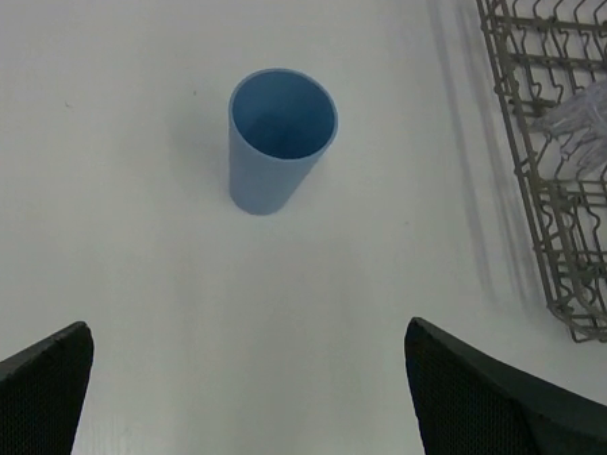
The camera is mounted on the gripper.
How far should you strafe to line up with the blue cup, in mm?
=> 32mm to the right.
Measured only along the gripper's pointing direction, how far away from the fingertips is the blue cup, in mm?
=> 319mm.
